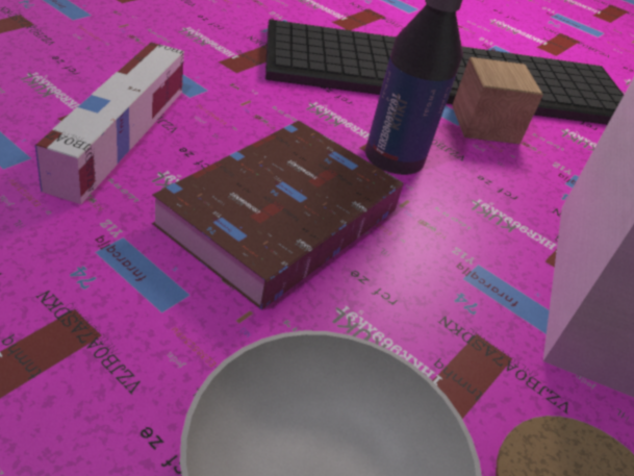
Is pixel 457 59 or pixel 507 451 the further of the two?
pixel 457 59

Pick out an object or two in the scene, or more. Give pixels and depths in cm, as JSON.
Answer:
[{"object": "book", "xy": [275, 209], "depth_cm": 50.0}, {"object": "bottle", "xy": [417, 83], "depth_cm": 55.5}, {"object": "cube", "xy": [496, 100], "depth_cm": 65.8}, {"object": "bowl", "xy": [327, 445], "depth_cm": 39.1}]

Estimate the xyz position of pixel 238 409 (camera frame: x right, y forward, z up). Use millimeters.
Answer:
(-46, 385, -101)

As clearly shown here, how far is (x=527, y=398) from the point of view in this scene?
1.474 ft

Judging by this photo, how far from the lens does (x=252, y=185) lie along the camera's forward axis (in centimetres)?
51.7

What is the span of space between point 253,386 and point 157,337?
0.260ft

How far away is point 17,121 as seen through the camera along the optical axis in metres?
0.575

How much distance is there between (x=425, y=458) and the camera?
0.385 metres

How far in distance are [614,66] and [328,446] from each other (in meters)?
0.731

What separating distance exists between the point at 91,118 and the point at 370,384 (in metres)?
0.306

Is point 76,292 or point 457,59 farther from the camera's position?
point 457,59

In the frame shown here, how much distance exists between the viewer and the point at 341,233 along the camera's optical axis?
0.506 meters

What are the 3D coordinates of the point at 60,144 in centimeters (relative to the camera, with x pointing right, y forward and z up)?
(-19.5, 48.7, 7.1)

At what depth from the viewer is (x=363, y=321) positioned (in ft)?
1.554

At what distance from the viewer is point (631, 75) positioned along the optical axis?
0.880 meters

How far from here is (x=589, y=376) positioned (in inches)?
18.50

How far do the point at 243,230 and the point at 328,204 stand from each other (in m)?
0.078

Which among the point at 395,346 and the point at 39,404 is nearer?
the point at 39,404
